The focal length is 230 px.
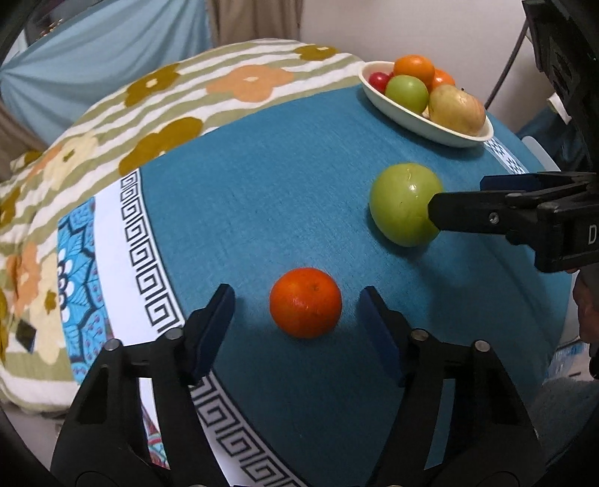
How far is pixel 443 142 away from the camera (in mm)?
203

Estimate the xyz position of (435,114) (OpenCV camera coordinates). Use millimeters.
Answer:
(150, -126, 198)

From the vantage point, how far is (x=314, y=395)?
0.11 m

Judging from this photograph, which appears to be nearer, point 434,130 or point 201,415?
point 201,415

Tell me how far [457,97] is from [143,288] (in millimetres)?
329

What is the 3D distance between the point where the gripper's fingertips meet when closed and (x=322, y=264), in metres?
0.03

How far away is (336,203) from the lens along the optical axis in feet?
0.57

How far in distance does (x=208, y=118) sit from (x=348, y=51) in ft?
2.95

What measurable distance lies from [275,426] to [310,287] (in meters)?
0.09

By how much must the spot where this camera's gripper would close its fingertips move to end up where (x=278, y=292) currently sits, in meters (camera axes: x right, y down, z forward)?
(-0.010, -0.003, -0.019)

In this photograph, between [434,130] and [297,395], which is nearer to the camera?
[297,395]

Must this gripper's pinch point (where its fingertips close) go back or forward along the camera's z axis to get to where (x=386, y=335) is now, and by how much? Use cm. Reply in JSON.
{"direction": "back", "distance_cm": 5.3}

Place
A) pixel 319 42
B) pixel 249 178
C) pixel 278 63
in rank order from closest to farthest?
pixel 249 178, pixel 278 63, pixel 319 42

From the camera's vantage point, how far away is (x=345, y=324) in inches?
5.12

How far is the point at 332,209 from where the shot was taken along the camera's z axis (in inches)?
6.75

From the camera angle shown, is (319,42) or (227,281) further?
(319,42)

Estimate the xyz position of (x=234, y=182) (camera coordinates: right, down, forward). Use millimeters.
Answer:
(-53, -38, 184)

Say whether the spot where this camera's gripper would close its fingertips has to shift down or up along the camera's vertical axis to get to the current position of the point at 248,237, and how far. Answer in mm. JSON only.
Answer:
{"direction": "up", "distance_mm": 29}

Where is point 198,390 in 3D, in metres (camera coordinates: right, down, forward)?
(-0.061, 0.098, 0.105)

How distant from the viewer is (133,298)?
13.0 centimetres

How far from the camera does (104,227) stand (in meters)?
0.16

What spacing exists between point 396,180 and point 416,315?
0.09m

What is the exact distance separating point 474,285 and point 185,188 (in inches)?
9.98

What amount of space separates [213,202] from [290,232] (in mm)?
66

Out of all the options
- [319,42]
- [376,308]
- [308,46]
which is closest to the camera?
[376,308]

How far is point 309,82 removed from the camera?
0.64 m

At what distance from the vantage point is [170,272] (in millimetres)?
143
